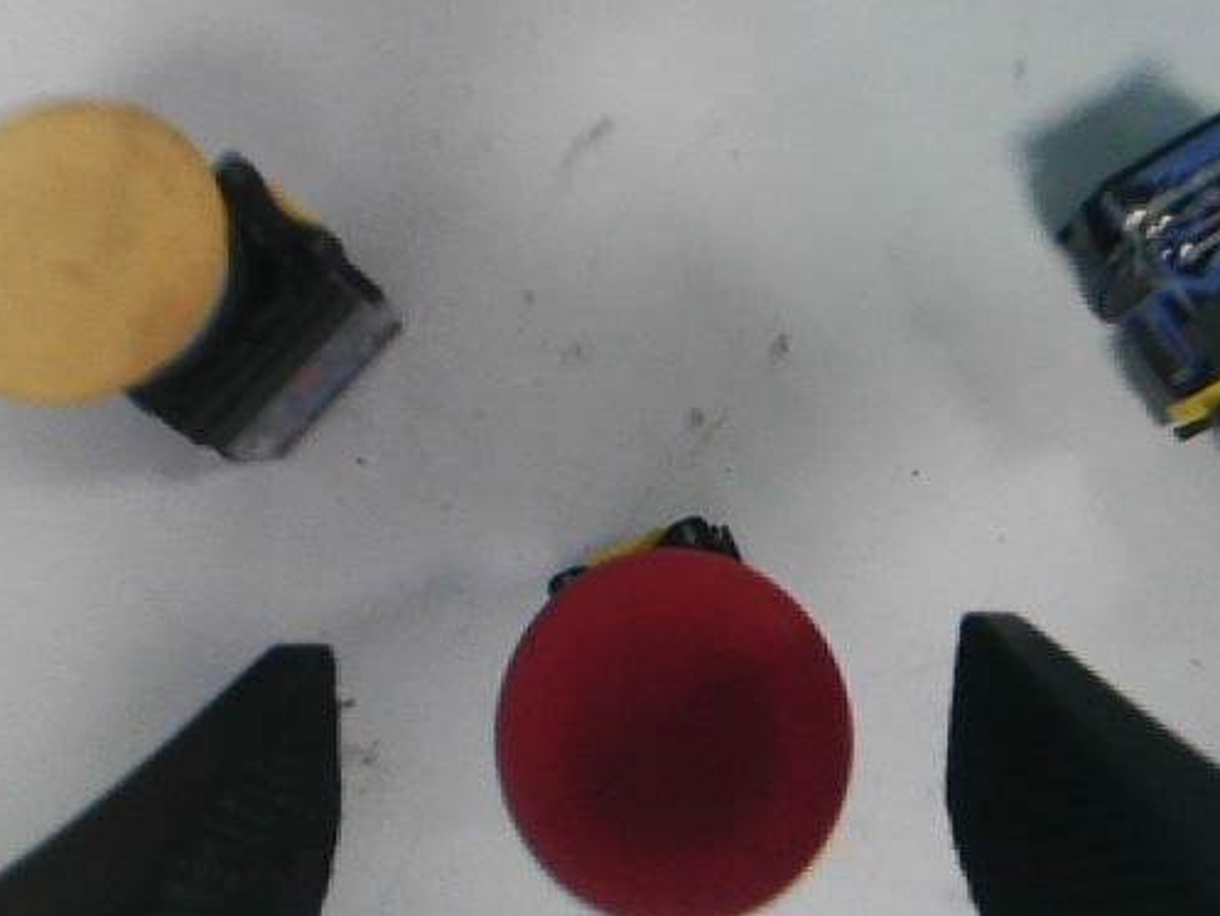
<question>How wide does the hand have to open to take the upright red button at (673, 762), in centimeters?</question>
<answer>It's about 3.9 cm across.</answer>
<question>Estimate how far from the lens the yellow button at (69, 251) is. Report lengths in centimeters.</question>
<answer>Around 14.1 cm.</answer>
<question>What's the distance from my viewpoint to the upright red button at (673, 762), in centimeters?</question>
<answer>It's roughly 12.8 cm from the lens.</answer>
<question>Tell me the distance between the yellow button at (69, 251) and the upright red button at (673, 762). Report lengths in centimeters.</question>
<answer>9.0 cm</answer>
